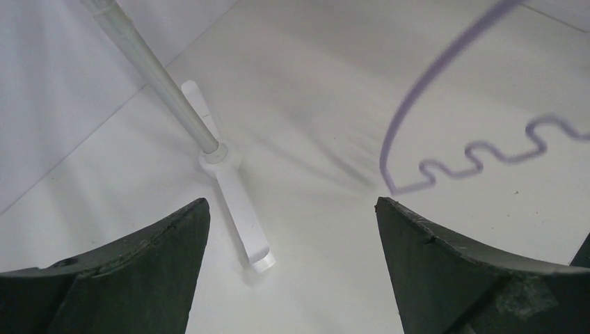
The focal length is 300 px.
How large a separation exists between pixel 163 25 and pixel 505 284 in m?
0.672

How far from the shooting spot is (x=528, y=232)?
1.023 feet

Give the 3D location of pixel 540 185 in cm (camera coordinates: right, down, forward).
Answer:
(27.2, 1.9, 32.9)

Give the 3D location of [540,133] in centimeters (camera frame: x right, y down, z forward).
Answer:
(29.3, -4.2, 35.5)

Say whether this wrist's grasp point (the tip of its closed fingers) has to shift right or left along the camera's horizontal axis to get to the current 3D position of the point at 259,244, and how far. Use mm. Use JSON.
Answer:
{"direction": "left", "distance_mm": 44}

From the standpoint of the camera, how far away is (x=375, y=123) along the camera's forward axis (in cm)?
42.1

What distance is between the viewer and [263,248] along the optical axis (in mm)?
359

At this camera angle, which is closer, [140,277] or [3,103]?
[140,277]

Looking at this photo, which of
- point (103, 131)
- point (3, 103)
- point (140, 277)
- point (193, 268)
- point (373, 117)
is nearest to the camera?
point (140, 277)

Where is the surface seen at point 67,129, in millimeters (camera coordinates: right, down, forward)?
(-429, -73, 555)

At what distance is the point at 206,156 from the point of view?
0.424 m

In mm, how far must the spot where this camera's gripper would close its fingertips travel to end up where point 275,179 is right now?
276

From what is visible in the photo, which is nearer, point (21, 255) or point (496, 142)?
point (496, 142)

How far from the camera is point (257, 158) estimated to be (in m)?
0.449

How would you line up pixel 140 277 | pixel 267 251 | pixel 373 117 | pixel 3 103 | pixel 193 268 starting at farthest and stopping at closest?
pixel 3 103, pixel 373 117, pixel 267 251, pixel 193 268, pixel 140 277

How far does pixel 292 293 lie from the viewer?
0.346m

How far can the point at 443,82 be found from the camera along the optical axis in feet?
1.387

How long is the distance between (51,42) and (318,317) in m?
0.574

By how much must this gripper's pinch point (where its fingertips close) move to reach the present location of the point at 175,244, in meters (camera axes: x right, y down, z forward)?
(-0.042, 0.010, -0.043)

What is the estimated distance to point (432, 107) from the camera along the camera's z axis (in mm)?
409

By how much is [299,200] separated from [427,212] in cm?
15.8

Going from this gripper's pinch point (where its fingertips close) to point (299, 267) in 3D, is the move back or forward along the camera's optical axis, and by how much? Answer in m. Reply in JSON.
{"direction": "forward", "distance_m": 0.209}

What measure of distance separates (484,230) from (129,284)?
1.154 ft

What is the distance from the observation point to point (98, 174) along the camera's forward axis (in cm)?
52.8

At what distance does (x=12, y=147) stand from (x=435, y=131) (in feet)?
2.239

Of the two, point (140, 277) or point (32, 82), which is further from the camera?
point (32, 82)

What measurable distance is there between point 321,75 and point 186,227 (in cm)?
42.3
